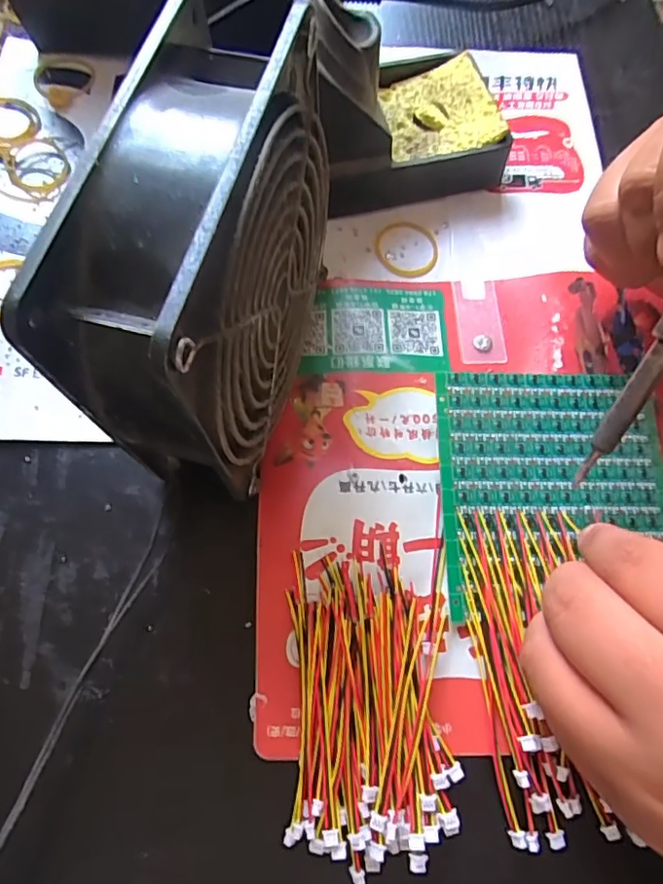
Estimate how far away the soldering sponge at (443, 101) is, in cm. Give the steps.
Edges: (391, 160), (501, 112)
Real size ≈ 5.9 cm
Size in pixels = sqrt((501 - 391)^2 + (160 - 112)^2) = 120 px
Focal length ≈ 540 px
Depth = focal length * real size / size in pixels = 540 * 5.9 / 120 = 26.6 cm
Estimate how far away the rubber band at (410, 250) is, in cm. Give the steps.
Edges: (374, 250), (438, 250)
Real size ≈ 3.1 cm
Size in pixels = 438 - 374 = 64 px
Depth = focal length * real size / size in pixels = 540 * 3.1 / 64 = 26.2 cm
